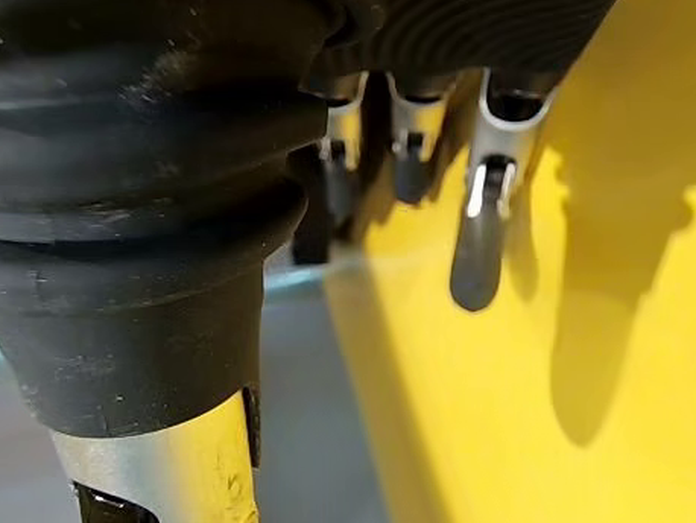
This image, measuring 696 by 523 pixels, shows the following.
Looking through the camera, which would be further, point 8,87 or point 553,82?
point 553,82

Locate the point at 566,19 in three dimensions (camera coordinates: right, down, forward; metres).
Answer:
(0.039, -0.044, 0.081)

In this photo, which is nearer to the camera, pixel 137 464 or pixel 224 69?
pixel 224 69

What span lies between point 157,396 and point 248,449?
0.086ft

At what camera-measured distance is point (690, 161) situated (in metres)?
0.134

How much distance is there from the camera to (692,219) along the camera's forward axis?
0.137 meters

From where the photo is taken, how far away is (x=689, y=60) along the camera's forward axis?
0.423 ft

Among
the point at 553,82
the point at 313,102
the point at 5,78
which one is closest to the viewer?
the point at 5,78

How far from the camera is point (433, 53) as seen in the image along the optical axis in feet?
0.290

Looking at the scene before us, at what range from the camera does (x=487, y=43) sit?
0.285ft

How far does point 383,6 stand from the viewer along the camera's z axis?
6.7 centimetres

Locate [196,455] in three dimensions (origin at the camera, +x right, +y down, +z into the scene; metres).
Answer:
(-0.025, 0.032, 0.076)

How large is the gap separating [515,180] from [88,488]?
134 mm

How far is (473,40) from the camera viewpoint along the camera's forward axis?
85 mm

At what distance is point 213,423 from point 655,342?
0.489 feet

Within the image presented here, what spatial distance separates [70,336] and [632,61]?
0.557 ft

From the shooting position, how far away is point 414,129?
17.9 cm

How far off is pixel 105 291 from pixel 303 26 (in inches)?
1.60

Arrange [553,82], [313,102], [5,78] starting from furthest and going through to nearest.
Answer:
[553,82] → [313,102] → [5,78]

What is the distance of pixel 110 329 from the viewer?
6.1 centimetres

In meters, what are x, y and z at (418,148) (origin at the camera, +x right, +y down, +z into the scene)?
(0.030, -0.047, 0.190)

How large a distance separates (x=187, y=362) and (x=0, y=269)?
0.086 ft

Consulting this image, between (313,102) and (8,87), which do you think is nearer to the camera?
(8,87)
